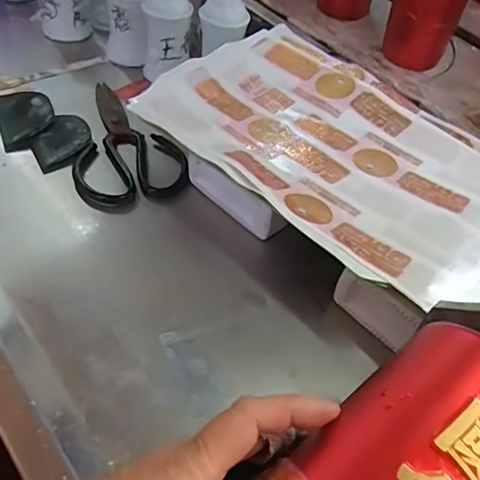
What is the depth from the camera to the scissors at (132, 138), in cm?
51.3
